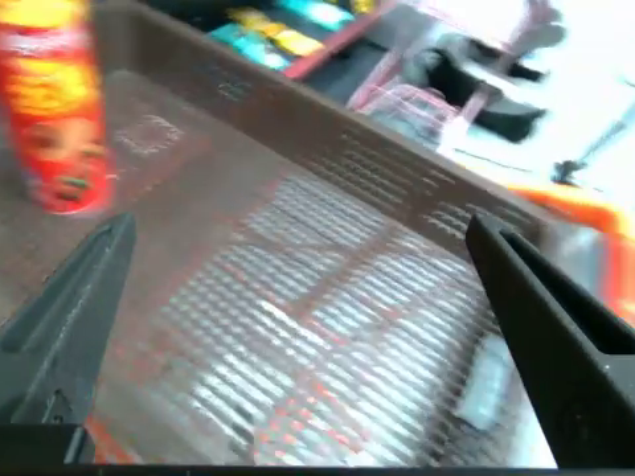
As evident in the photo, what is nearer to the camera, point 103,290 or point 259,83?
point 103,290

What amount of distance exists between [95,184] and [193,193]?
3.53 inches

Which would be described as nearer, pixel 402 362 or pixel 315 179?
pixel 402 362

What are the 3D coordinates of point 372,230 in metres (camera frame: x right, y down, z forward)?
(0.052, -0.007, 0.438)

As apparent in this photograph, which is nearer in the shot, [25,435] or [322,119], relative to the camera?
[25,435]

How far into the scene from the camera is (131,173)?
407 mm

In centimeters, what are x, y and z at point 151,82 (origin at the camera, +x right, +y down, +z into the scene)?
(-19.8, -18.5, 49.6)

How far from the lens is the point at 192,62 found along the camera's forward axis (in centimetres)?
46.9

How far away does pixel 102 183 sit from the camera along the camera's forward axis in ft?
1.198

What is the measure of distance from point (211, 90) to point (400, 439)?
1.282ft

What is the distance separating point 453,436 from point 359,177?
248mm

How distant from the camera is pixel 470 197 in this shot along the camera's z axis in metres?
0.415

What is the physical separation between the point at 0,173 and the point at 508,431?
0.448m

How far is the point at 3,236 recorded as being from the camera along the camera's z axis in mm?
331

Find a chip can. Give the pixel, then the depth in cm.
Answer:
(50, 119), 28.8 cm

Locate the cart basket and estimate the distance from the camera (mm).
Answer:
[382,304], 389 mm

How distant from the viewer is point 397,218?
452mm

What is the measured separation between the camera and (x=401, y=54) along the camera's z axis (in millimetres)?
1614

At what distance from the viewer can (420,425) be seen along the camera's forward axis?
32.9 cm
